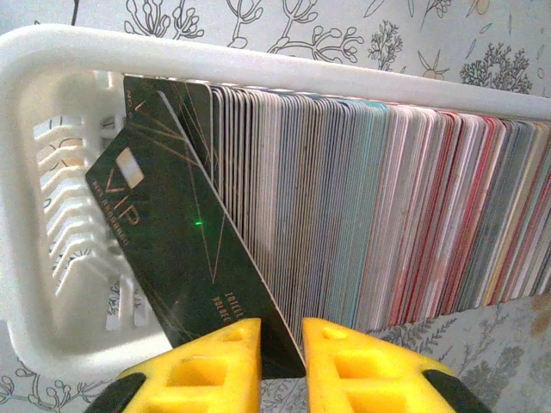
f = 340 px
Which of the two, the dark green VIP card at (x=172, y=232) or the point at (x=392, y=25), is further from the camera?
My answer is the point at (x=392, y=25).

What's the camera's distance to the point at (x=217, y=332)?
It's 80 mm away.

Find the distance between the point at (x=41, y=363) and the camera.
100 mm or so.

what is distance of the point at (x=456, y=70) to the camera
Its depth is about 170 mm.

